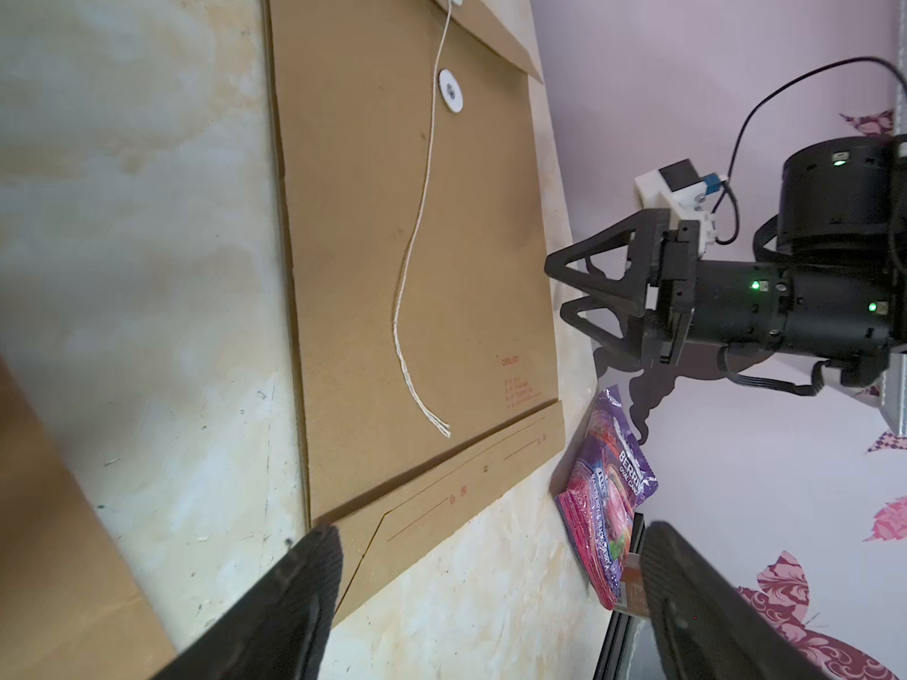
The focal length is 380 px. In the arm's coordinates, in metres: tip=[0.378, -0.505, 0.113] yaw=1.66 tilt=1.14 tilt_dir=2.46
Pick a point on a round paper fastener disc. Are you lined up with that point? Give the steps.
Round paper fastener disc: at (450, 87)
Where the gripper would land if it went straight down: (289, 510)
Gap right in the picture ≈ 0.067 m
Gap up in the picture ≈ 0.222 m
Picture right, in the arm's axes = (cos(yaw), sin(yaw)) = (cos(1.66), sin(1.66)) = (-0.089, 0.996)
Picture up, in the arm's axes = (-sin(yaw), cos(yaw)) = (-0.996, -0.089)
Move = gap right × picture right + gap up × picture up = 0.067 × (-0.089, 0.996) + 0.222 × (-0.996, -0.089) = (-0.227, 0.047) m
New position = tip + move = (0.378, -0.505) + (-0.227, 0.047) = (0.151, -0.458) m
Distance to move = √((-0.227)² + 0.047²) = 0.232 m
Lined up (within 0.02 m)? 0.232 ≥ 0.02, so no
